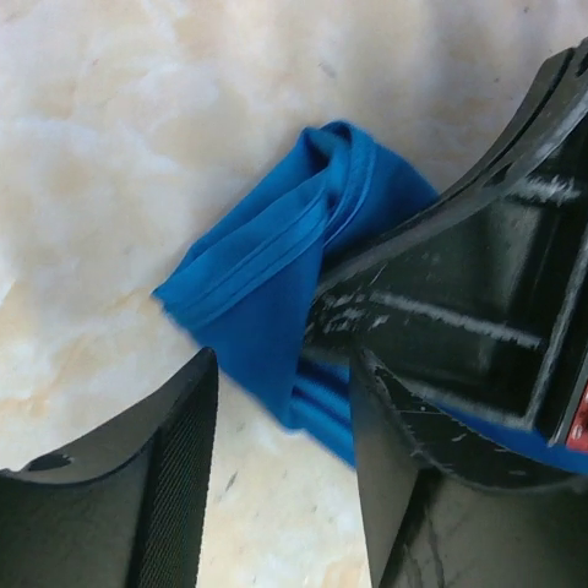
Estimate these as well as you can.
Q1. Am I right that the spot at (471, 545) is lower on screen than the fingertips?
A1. Yes.

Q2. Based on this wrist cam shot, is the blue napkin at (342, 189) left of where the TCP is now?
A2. No.

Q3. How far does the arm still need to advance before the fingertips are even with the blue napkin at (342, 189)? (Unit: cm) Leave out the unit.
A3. 4

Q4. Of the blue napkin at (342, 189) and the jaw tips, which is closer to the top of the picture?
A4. The blue napkin at (342, 189).

